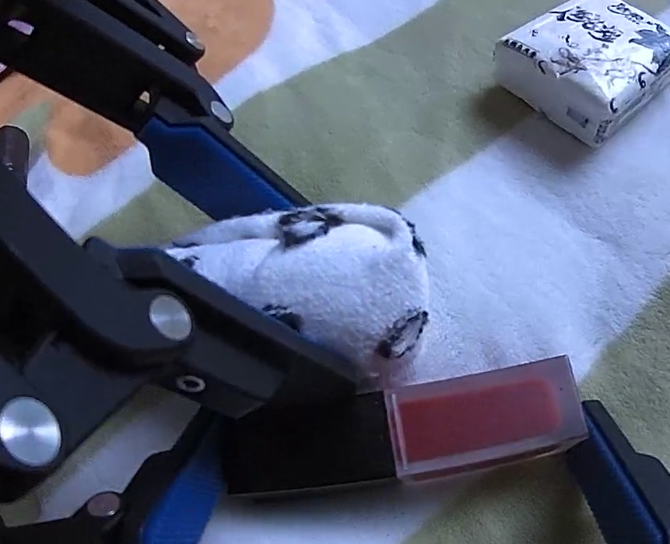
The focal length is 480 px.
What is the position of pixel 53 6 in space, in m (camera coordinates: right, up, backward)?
(-0.060, 0.054, -0.074)

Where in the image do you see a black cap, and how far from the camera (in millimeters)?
(315,446), 99 millimeters

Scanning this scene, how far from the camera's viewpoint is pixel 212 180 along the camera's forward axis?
10.4cm

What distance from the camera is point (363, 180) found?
141 millimetres

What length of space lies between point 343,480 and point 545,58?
0.13 metres

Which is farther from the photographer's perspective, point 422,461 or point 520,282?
point 520,282

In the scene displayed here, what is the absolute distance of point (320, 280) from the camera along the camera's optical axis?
0.286 feet

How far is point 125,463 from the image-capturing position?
0.378 ft

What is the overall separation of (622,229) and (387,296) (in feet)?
0.26

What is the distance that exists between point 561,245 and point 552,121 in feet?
0.16

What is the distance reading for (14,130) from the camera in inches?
6.93

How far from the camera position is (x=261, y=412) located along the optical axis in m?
0.10

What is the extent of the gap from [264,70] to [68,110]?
101 millimetres

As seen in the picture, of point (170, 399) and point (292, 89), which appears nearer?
point (170, 399)

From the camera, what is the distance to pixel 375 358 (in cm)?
9.6

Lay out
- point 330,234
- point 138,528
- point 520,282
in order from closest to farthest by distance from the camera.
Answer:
point 138,528, point 330,234, point 520,282

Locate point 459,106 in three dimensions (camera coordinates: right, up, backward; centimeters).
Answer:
(4.1, 5.6, -15.0)

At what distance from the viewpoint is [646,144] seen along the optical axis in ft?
0.42
